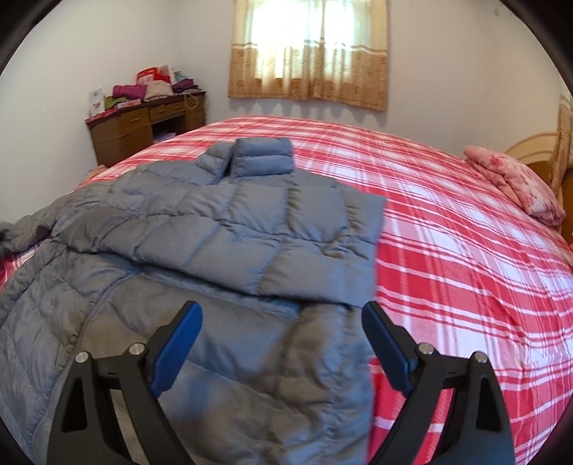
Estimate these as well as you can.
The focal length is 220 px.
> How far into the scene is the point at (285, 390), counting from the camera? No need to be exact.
12 centimeters
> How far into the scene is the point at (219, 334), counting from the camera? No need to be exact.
14 centimeters
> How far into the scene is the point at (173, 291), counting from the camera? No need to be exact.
17 centimeters
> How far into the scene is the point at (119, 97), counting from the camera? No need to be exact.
116 centimeters
